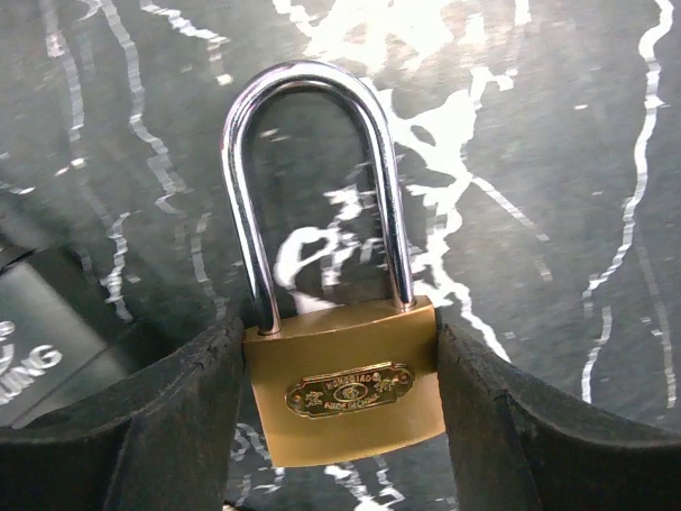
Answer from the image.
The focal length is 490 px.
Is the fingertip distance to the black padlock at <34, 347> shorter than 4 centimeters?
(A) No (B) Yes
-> A
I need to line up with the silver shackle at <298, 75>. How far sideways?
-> Left 1.0 centimeters.
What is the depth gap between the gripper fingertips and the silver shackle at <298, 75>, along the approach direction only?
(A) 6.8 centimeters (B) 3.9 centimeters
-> B
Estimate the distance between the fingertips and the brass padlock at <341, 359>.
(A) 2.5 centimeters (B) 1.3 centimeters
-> B
